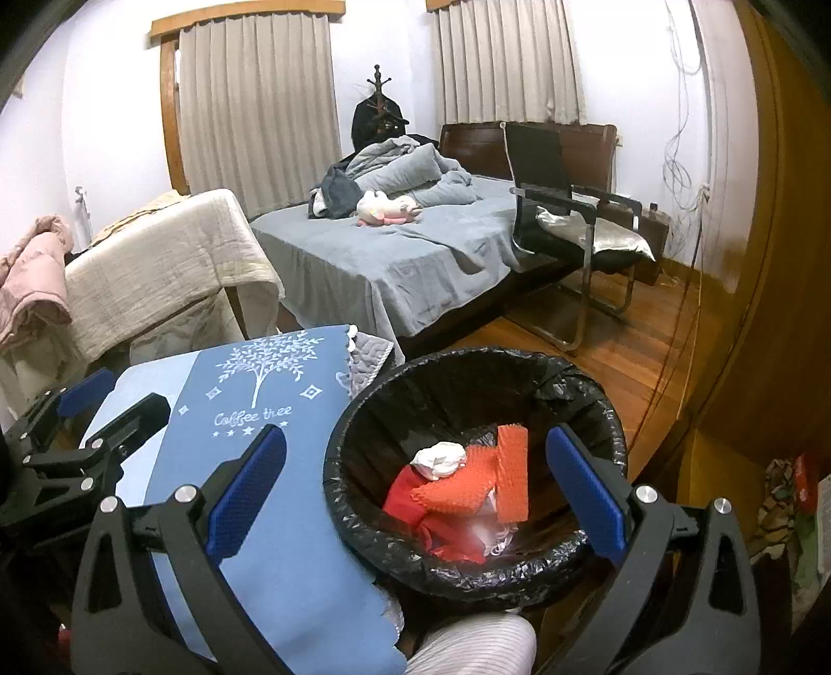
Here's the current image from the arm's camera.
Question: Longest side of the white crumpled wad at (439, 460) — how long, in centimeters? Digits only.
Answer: 7.1

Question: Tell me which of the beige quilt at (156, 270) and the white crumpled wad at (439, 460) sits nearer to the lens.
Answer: white crumpled wad

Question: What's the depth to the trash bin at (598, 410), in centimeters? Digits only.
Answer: 32.8

